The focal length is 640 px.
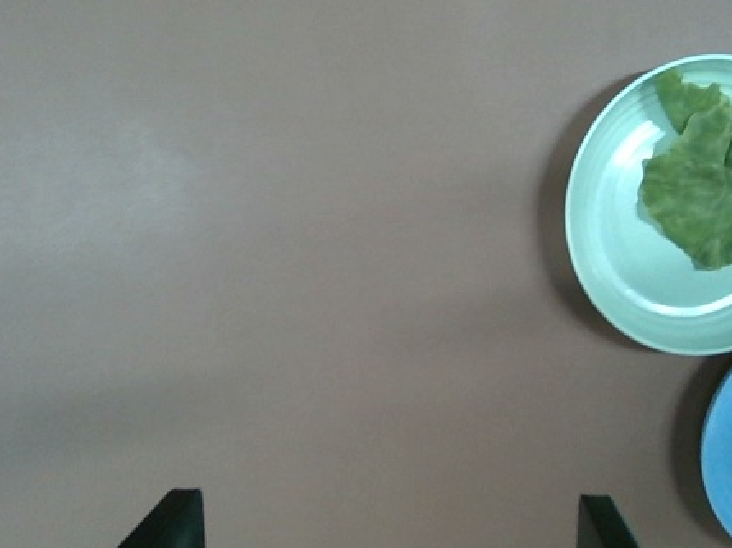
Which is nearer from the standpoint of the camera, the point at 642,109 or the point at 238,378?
the point at 642,109

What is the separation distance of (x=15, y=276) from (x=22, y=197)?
0.051 m

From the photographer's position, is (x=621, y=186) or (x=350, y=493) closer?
(x=621, y=186)

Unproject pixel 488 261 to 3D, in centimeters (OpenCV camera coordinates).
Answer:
(8.4, -0.8, 43.2)

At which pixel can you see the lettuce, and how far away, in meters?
(718, 181), 0.401 meters

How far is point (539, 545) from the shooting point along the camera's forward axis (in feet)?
1.511

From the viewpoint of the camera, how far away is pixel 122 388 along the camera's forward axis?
443 millimetres

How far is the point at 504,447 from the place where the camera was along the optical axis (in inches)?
17.73

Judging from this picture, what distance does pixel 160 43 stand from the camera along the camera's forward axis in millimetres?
414

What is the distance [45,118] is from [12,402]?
0.188 m

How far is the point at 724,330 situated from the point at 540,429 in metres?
0.146

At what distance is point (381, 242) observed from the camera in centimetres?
43.0

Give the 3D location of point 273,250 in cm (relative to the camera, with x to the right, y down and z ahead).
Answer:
(-6.0, -1.6, 43.1)

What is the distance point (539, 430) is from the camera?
0.449m

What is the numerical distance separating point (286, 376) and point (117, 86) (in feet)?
0.707

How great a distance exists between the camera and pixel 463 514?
0.457 m

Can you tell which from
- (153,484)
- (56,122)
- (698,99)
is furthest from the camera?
(153,484)

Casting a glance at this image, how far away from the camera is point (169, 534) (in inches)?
5.34
